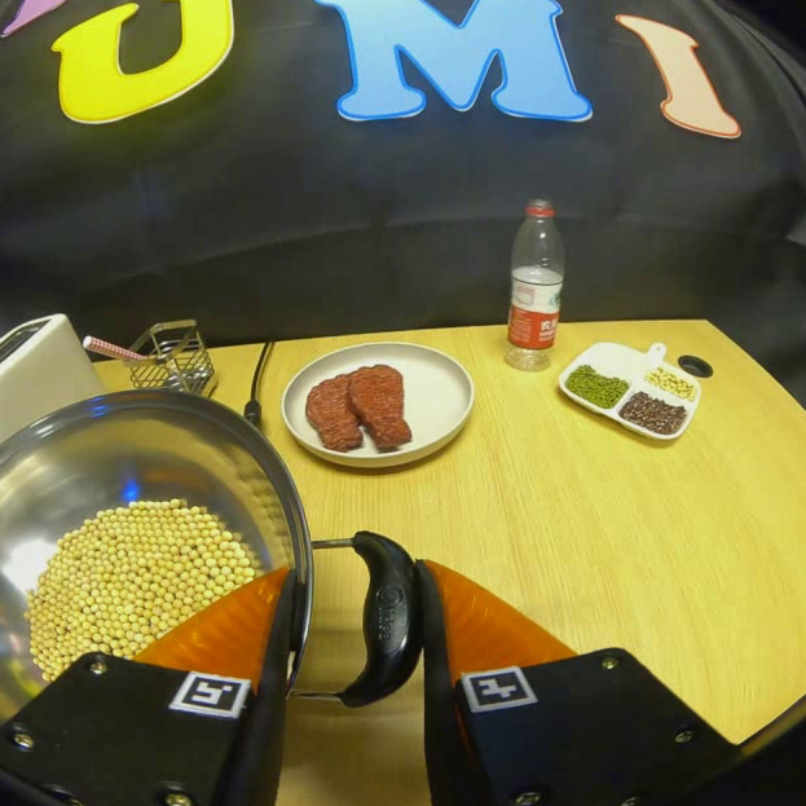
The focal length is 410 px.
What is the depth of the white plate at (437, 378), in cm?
43.8
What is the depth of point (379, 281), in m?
0.555
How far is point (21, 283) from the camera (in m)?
0.523
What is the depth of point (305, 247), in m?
0.525
